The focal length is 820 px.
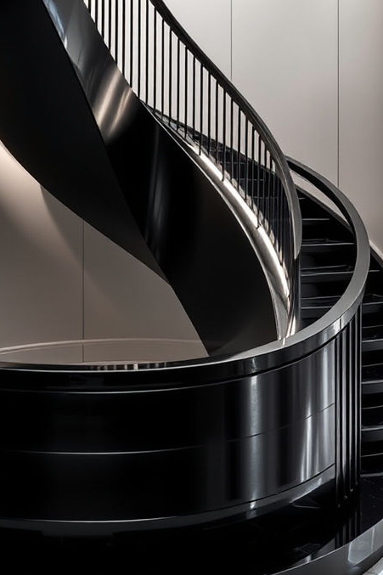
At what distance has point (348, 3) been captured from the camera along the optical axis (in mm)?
6410

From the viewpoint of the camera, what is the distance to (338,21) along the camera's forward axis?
6.50m

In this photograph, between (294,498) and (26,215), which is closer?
(294,498)

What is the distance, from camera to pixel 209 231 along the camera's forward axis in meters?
5.13

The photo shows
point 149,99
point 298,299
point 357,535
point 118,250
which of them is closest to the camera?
point 357,535

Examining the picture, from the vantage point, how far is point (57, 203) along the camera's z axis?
281 inches

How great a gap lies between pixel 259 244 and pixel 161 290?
2408 millimetres

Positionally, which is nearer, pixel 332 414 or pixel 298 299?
pixel 332 414

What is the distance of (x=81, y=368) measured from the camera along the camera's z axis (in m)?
2.98

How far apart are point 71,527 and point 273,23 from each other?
16.6ft

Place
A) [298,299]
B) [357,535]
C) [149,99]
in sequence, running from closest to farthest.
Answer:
[357,535], [298,299], [149,99]

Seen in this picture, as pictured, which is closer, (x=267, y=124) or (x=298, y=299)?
(x=298, y=299)

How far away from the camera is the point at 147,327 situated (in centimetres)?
737

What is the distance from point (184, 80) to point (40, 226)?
196 centimetres

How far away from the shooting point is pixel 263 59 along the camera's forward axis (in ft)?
22.7

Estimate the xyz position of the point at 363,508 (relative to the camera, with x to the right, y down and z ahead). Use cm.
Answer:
(75, 96, 378)

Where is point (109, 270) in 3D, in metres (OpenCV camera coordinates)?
(-0.74, -0.16, 7.33)

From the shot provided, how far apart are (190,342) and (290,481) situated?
12.9 feet

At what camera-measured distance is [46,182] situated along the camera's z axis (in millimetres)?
5701

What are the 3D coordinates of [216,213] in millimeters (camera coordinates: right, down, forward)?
(152, -455, 4977)

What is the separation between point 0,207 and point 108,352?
1646mm

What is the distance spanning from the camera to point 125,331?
292 inches

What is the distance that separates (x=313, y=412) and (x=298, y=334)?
0.33 m
